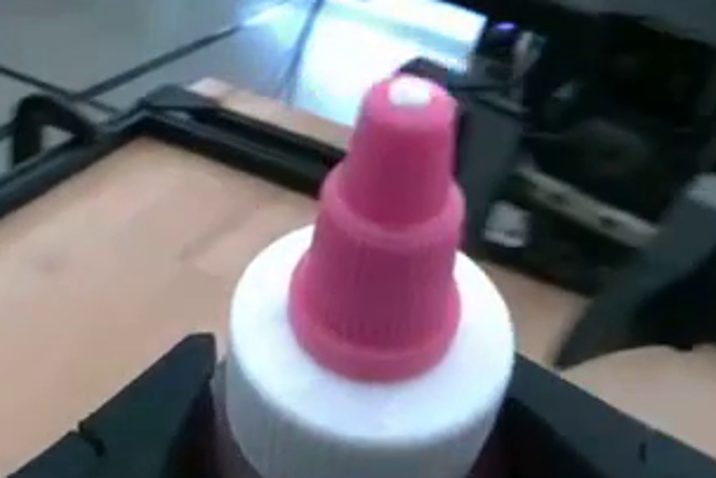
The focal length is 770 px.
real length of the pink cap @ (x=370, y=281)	28 mm
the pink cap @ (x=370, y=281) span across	13 mm
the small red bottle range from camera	73 mm
